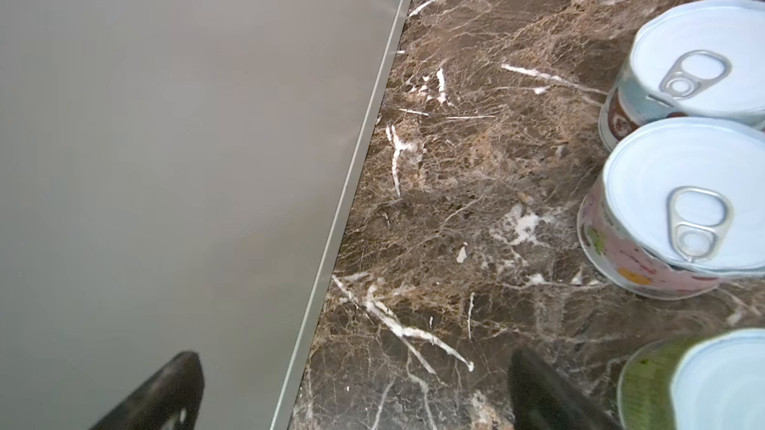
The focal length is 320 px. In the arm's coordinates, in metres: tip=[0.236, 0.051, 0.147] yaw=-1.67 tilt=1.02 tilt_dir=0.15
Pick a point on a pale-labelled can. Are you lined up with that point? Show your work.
Pale-labelled can: pixel (711, 71)
Going straight down, the gripper lands at: (431, 368)
Gap right in the image ≈ 0.172 m
Gap up in the image ≈ 0.128 m
Image right, in the arm's axes = (cos(yaw), sin(yaw)) = (cos(-1.67), sin(-1.67)) = (-0.099, -0.995)
Image up, in the arm's axes = (-sin(yaw), cos(yaw)) = (0.995, -0.099)
Move = gap right · image right + gap up · image up = 0.172 · (-0.099, -0.995) + 0.128 · (0.995, -0.099) = (0.110, -0.184) m
Goal = tip + move = (0.236, 0.051) + (0.110, -0.184) = (0.346, -0.133) m
Length of the move = √(0.110² + (-0.184)²) = 0.214 m
Lined up (within 0.02 m)? 0.214 ≥ 0.02, so no
